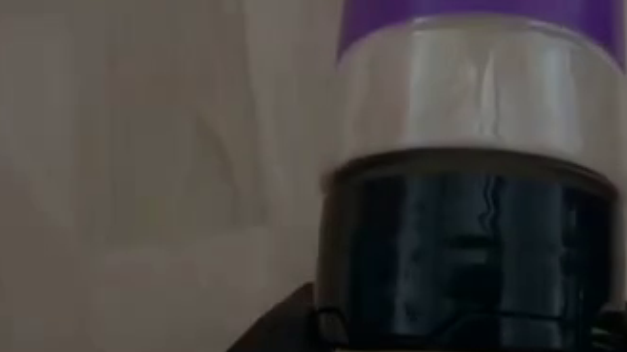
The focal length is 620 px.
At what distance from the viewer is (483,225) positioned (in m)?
0.07

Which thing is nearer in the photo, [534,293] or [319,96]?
[534,293]

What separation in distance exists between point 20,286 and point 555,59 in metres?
0.13

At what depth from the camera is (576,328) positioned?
0.241 ft

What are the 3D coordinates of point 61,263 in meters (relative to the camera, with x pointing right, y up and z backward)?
(-0.056, -0.020, -0.149)

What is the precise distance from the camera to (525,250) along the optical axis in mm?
73

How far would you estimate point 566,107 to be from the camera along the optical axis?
7.6 cm

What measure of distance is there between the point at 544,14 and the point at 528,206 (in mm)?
25

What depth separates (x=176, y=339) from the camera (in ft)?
0.47

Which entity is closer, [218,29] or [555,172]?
[555,172]

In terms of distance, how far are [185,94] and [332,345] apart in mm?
87

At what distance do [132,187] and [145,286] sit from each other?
0.91 inches

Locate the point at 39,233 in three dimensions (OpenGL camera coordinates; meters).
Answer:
(-0.061, -0.013, -0.151)

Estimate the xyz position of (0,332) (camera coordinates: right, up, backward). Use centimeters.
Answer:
(-6.9, -3.5, -14.8)

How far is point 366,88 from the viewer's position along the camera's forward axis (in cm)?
8.4

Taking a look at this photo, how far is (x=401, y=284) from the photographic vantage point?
7.5cm

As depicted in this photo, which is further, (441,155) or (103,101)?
(103,101)

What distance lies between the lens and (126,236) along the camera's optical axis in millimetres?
149

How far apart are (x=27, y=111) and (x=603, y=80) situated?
13.0 cm

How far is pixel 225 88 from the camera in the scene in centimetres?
15.3
